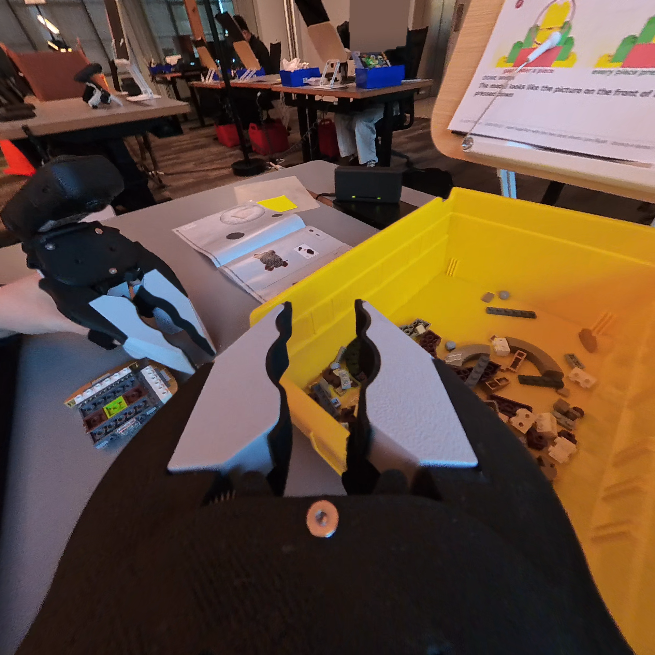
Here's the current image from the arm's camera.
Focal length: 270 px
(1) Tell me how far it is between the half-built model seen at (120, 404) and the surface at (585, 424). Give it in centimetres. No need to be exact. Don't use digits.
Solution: thirty-eight centimetres
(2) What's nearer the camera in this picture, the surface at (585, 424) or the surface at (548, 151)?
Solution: the surface at (585, 424)
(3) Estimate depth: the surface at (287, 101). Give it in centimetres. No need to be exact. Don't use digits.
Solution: two hundred forty-three centimetres
